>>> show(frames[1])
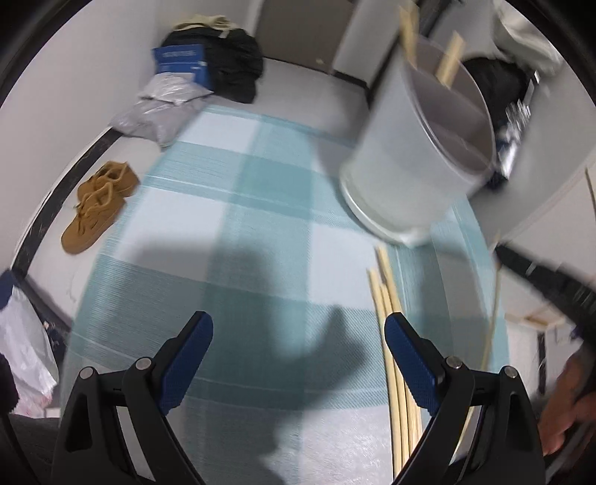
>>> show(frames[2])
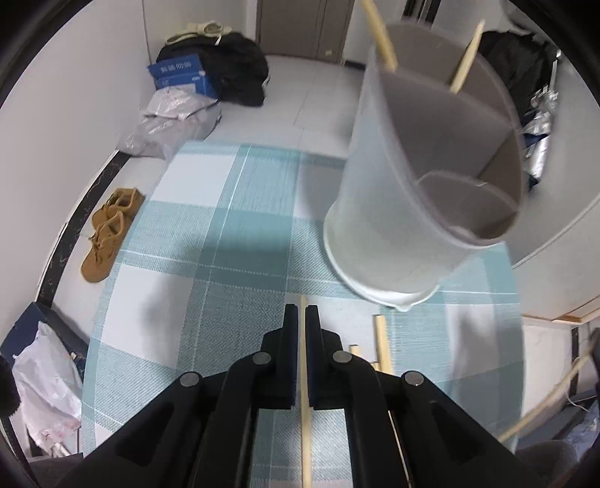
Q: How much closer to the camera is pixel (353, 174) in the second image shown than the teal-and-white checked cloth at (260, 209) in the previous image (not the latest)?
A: 68 mm
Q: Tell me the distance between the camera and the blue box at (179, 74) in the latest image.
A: 713 mm
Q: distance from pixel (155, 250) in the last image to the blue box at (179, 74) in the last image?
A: 1089 mm
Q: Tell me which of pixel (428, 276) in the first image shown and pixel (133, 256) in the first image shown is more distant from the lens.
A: pixel (428, 276) in the first image shown
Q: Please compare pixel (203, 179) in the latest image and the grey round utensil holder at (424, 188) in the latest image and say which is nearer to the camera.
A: the grey round utensil holder at (424, 188) in the latest image
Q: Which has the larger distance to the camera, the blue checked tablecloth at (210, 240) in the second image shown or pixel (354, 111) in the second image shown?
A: pixel (354, 111) in the second image shown
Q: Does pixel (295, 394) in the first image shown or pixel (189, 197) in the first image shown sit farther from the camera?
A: pixel (189, 197) in the first image shown
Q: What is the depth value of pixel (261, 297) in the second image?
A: 166 mm
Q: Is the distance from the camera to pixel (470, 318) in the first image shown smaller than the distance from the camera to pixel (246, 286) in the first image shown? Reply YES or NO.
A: NO
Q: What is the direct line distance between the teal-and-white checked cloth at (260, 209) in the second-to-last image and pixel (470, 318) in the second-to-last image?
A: 246 mm
